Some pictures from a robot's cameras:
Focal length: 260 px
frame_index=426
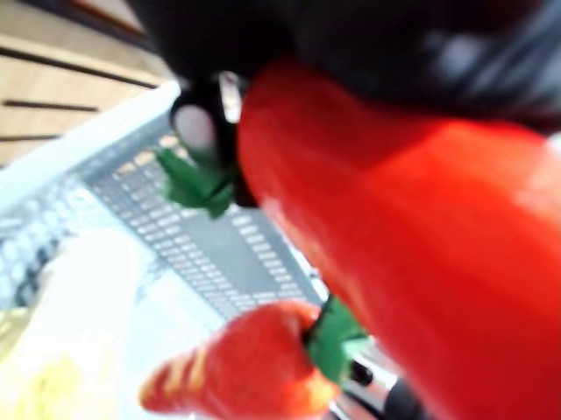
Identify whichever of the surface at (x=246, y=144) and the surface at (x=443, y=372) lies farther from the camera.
the surface at (x=246, y=144)
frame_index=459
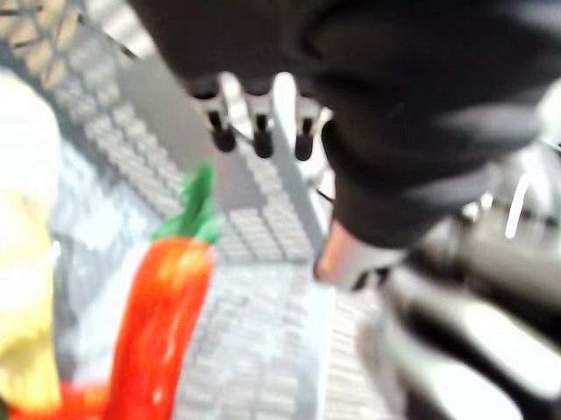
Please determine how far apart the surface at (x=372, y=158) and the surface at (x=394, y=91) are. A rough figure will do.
16 mm
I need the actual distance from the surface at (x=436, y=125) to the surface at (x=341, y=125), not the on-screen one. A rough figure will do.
19 mm
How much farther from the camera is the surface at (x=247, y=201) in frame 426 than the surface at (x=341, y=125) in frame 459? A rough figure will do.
47 mm
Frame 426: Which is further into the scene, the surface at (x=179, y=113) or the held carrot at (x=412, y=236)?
the surface at (x=179, y=113)
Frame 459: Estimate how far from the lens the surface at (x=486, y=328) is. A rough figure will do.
77 mm
